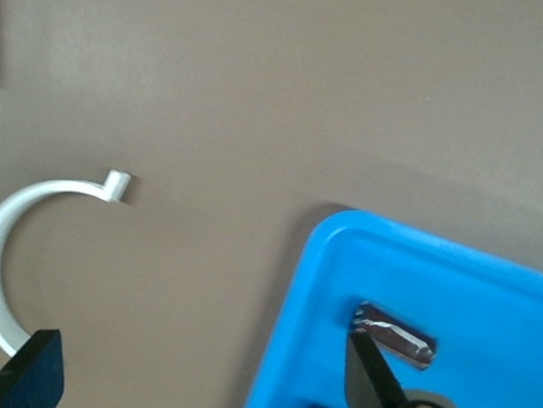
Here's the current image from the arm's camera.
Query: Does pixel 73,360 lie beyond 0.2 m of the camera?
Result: Yes
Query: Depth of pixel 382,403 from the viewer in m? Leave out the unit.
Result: 0.120
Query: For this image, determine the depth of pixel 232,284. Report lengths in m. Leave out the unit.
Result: 0.408
